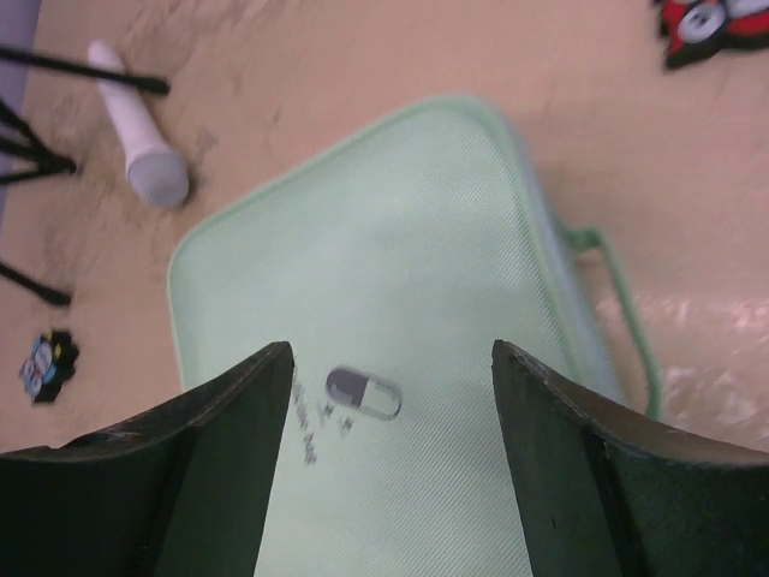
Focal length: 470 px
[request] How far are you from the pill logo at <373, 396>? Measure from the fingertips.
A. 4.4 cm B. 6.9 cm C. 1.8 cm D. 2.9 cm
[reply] B. 6.9 cm
